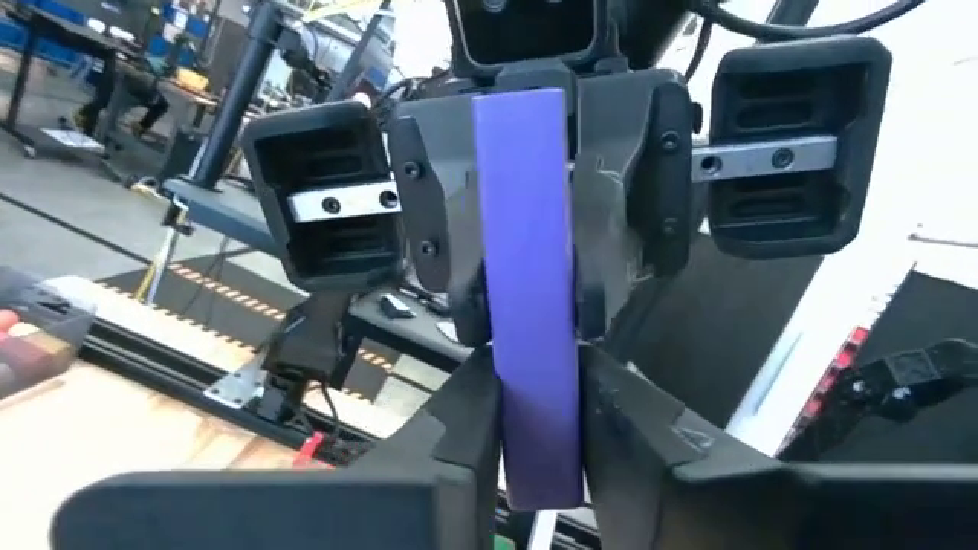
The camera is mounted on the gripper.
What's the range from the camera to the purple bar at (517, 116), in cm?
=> 8 cm
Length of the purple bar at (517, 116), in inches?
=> 3 in
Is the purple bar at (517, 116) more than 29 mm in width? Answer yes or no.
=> No
